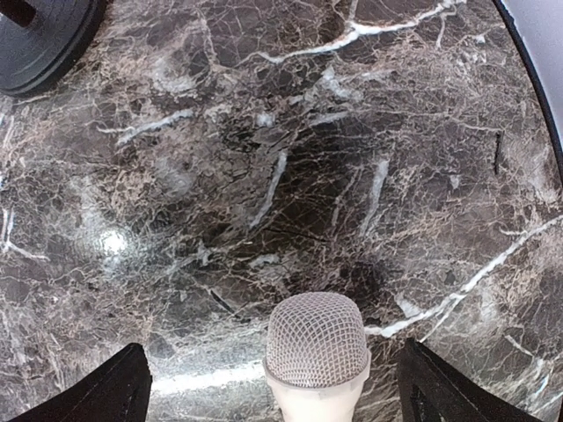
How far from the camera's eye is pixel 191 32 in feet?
0.497

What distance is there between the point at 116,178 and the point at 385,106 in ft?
0.506

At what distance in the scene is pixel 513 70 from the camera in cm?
14.7

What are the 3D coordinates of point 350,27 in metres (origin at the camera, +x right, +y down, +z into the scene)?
(0.045, -0.107, 0.149)

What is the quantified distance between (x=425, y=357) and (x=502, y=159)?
0.141 metres

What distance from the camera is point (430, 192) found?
0.150 m

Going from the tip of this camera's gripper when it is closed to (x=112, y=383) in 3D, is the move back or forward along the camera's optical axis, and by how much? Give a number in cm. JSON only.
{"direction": "back", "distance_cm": 2.5}

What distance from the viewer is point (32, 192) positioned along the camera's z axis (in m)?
0.155

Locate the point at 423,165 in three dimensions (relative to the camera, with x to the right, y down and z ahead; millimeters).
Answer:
(82, -25, 150)

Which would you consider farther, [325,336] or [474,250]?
[474,250]

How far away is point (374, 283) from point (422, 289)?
3.0 centimetres

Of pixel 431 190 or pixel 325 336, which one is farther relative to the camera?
pixel 431 190

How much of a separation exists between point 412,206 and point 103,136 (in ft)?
0.585

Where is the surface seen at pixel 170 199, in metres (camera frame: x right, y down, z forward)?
(-0.054, -0.007, 0.153)

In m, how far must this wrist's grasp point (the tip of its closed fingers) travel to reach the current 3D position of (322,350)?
0.025

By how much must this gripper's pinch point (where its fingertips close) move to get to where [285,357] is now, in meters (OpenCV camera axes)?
(0.005, 0.008, 0.020)

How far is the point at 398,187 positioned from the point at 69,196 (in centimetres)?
19.0

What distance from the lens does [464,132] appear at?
0.149 meters

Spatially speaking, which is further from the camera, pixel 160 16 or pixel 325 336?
pixel 160 16

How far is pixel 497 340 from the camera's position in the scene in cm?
14.9

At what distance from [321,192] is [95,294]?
144 millimetres

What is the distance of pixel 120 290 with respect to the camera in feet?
0.506

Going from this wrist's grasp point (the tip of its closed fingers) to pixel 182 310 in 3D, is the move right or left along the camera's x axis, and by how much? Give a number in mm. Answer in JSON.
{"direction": "left", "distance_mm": 50}

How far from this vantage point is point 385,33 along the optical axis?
0.149m

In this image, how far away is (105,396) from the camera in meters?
0.064
